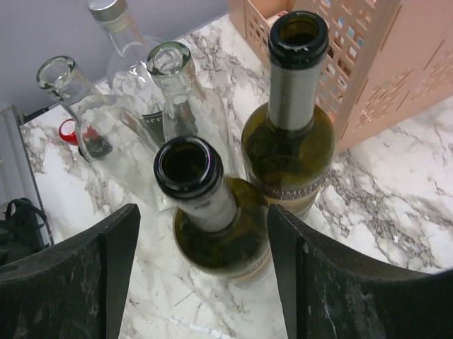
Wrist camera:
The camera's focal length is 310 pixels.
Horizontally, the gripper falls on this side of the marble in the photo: left
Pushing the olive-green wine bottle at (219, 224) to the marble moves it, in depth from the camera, farther
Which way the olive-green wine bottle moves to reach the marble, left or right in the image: right.
